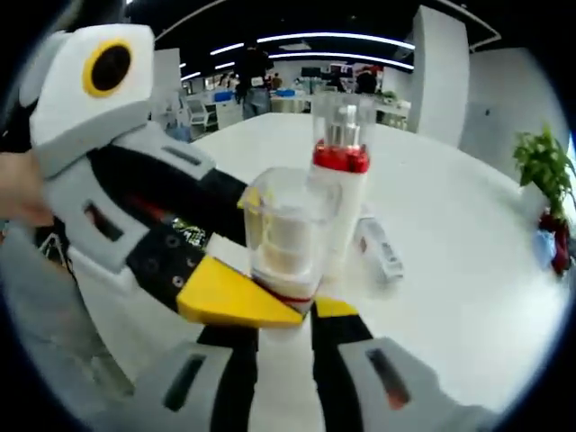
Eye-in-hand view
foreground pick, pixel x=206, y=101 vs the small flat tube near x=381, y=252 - the small flat tube near x=381, y=252
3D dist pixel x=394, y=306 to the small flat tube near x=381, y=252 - 0.06 m
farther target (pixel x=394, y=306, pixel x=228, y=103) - pixel x=228, y=103
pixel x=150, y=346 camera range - 0.11 m
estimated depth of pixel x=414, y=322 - 0.13 m
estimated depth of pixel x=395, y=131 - 0.74 m
